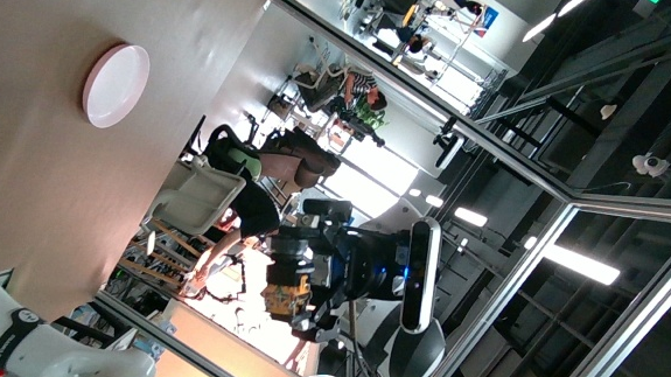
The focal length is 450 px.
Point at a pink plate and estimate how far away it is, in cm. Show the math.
Position in the image: (117, 85)
Endpoints: (92, 125), (136, 45)
Size in pixels = sqrt((136 - 92)^2 + (125 - 45)^2) = 91 px
Physical size ≈ 18.0 cm
Distance from the camera = focal length * physical size / size in pixels = 450 * 18.0 / 91 = 89.0 cm
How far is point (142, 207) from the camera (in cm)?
147.0
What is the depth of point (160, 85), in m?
1.098
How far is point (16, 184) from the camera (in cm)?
82.6
